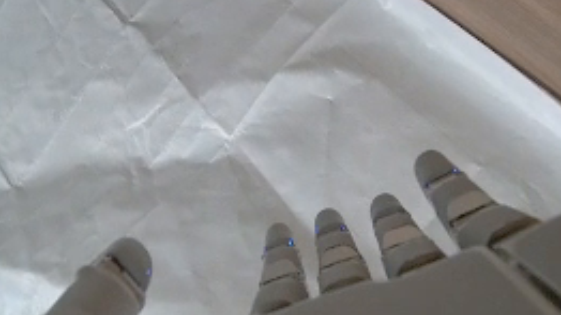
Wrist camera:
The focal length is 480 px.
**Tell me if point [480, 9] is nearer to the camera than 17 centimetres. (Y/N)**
N

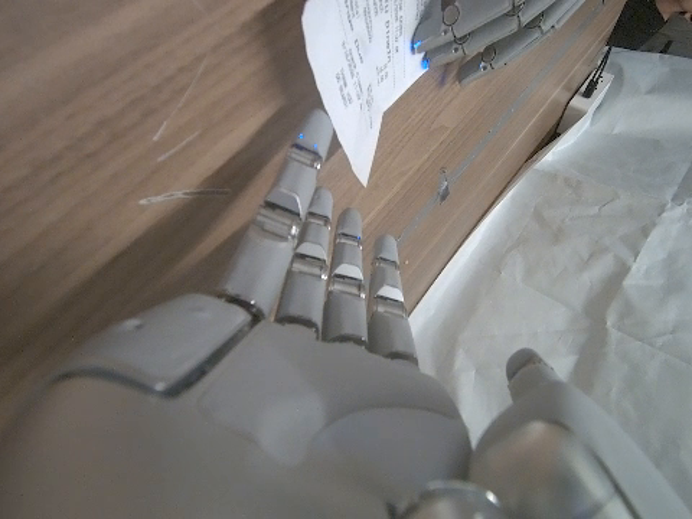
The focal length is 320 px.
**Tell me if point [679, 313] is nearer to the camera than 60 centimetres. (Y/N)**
Y

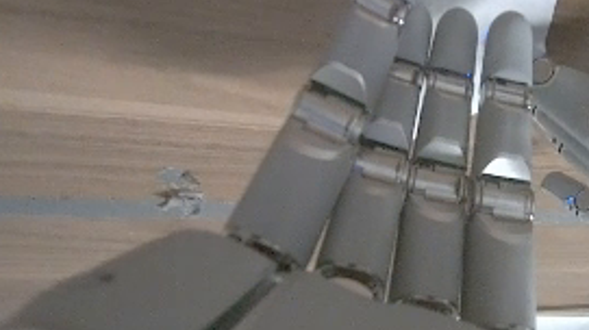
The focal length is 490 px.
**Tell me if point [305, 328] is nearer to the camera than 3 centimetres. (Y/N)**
N

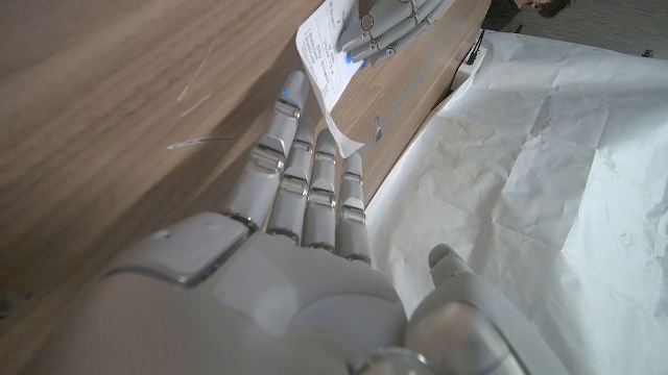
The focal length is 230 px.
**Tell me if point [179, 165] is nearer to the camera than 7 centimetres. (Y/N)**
N

